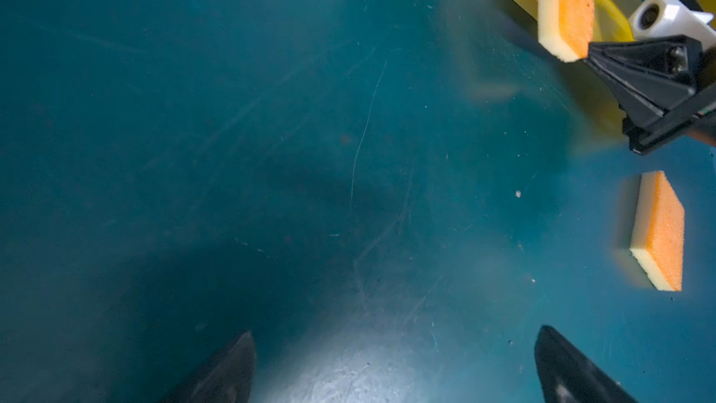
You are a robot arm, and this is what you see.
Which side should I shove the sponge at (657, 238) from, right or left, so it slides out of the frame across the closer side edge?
left

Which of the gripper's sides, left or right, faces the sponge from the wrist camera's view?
right

